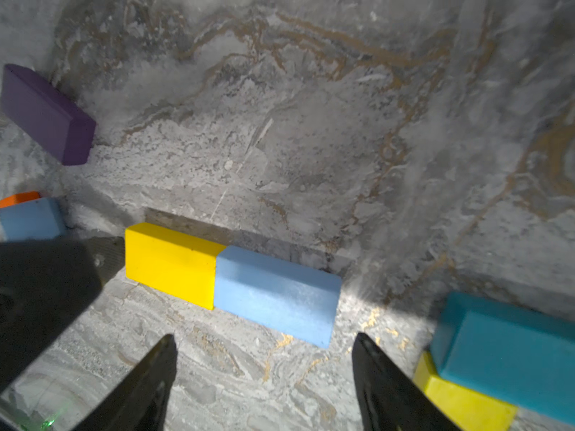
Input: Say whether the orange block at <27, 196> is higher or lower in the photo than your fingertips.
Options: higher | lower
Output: higher
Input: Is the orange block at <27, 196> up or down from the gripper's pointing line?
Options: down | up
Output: up
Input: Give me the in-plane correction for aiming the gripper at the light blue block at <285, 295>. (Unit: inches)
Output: right 0.3 inches, up 0.3 inches
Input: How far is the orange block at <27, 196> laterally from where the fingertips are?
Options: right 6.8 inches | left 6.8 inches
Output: left 6.8 inches
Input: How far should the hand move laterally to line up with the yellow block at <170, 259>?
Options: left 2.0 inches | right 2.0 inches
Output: left 2.0 inches
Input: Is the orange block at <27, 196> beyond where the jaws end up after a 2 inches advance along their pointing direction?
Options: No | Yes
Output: Yes
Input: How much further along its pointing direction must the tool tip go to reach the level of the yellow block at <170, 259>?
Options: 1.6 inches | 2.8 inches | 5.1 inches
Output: 1.6 inches
